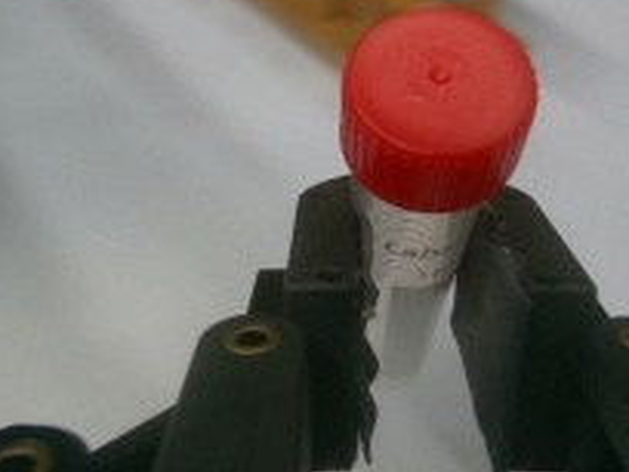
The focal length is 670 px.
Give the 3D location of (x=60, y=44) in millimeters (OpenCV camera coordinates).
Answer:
(-120, -91, 318)

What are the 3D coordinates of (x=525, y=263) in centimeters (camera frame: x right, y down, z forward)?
(2.5, 0.3, 7.7)

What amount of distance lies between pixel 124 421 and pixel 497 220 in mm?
165

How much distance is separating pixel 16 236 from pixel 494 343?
8.66 inches

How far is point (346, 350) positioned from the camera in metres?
0.08

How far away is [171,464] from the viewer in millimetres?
56

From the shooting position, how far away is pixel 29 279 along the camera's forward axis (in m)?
0.24

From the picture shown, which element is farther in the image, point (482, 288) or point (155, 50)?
point (155, 50)

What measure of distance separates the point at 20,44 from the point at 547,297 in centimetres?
31.3

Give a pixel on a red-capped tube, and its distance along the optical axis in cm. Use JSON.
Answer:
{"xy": [436, 140], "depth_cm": 6.0}

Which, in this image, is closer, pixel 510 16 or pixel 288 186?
pixel 288 186

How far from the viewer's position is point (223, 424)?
0.06 m

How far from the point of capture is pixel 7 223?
25.9 centimetres

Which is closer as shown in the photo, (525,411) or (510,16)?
(525,411)

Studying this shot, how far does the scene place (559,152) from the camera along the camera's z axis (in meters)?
0.28

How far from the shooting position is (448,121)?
0.06 meters

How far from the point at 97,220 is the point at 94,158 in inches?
1.28

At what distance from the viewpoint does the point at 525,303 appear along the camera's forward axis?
0.07m
